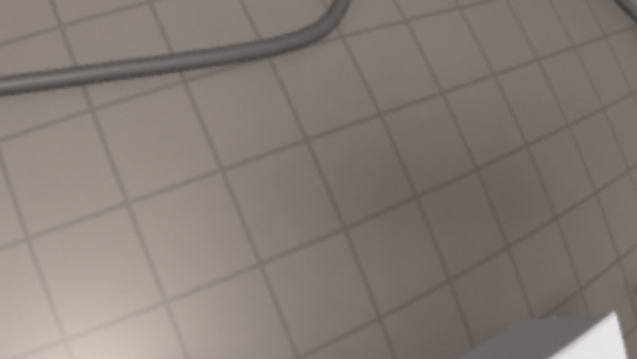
What's the z-distance of pixel (231, 167) from the camera?
a. 1 inch b. 3 inches c. 5 inches d. 2 inches
c
Q: distance between pixel (359, 182) and pixel (487, 322)? No need to be exact.
2 inches
Which is closest to the camera between pixel (235, 14) and pixel (49, 56)?
a. pixel (235, 14) b. pixel (49, 56)
b
camera to pixel (487, 322) distance pls
a. 3 inches b. 2 inches c. 12 inches d. 6 inches
d
Which sits in front relative to the camera, pixel (359, 182) or pixel (63, 326)?
a. pixel (63, 326) b. pixel (359, 182)
a
